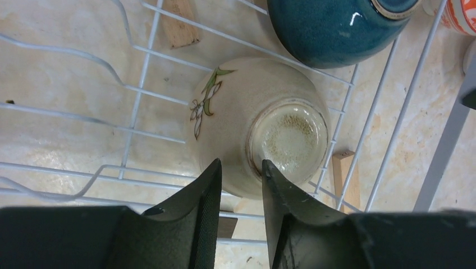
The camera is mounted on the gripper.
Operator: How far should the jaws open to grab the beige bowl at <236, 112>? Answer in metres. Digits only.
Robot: 0.100
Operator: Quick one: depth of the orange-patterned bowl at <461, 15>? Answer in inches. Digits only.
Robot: 9.1
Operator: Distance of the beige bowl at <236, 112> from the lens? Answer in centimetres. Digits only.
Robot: 14.8
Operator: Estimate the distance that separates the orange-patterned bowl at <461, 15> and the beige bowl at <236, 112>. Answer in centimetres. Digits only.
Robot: 25.1
